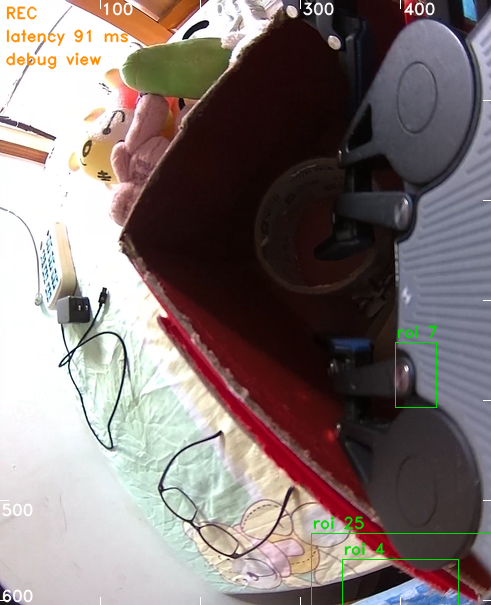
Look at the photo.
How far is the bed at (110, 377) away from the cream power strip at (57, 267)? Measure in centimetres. 20.8
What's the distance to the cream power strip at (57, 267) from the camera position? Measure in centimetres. 39.3
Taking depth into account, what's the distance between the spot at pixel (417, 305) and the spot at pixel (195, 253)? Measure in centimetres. 12.9
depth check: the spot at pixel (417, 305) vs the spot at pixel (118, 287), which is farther spot at pixel (118, 287)
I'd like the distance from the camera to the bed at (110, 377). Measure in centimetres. 35.7
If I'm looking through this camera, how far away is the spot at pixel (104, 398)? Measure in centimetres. 36.9
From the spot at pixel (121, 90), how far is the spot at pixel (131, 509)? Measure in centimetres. 63.3
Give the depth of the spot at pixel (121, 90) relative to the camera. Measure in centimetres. 26.9
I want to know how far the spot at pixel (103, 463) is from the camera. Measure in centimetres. 37.5
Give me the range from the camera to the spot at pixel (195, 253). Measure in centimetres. 16.1
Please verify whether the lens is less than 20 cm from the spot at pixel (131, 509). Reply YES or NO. NO
